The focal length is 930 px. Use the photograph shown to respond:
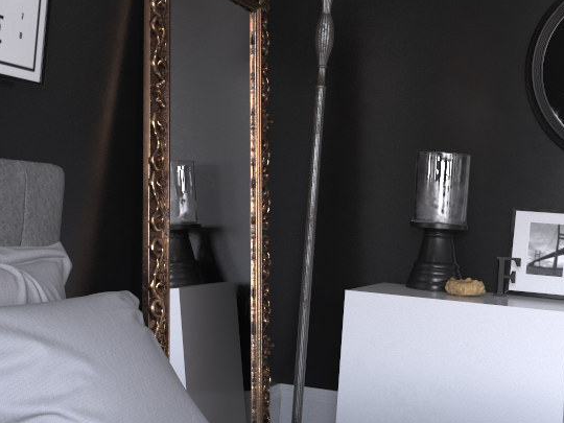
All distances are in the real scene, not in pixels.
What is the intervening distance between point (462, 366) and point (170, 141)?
57.4 inches

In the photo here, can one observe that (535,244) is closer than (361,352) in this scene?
No

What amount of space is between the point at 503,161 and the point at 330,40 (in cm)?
154

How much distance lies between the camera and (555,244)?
13.6 ft

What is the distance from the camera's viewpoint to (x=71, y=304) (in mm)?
2079

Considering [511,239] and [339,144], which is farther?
[339,144]

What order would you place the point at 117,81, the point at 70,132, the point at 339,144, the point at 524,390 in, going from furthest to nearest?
the point at 339,144 > the point at 524,390 > the point at 117,81 > the point at 70,132

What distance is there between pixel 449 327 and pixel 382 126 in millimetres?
1209

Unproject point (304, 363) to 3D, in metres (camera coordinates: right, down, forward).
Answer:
(0.08, 0.50, 3.11)

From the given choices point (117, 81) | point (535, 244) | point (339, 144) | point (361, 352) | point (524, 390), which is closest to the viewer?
point (117, 81)

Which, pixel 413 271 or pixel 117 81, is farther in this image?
pixel 413 271

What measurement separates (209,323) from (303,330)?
2.06 feet

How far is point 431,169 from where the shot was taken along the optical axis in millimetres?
4125

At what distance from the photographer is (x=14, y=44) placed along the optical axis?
262 cm

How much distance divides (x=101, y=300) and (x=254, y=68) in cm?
203

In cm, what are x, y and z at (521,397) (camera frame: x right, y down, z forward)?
(94, 73, 361)

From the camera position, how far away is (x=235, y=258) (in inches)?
151

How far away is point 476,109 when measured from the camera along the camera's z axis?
14.3 feet

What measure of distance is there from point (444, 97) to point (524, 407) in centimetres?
155

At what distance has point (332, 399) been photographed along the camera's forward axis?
4586 mm

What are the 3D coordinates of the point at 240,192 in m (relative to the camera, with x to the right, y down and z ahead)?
(-0.17, -0.08, 3.90)

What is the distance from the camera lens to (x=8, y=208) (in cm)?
248

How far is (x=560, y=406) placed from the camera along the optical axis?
3.55 m
